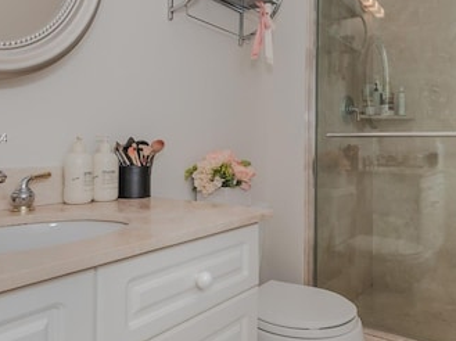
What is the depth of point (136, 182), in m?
1.225
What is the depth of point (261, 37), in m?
1.702
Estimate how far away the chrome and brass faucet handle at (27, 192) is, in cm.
97.8
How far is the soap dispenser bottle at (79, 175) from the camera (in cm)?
108.8
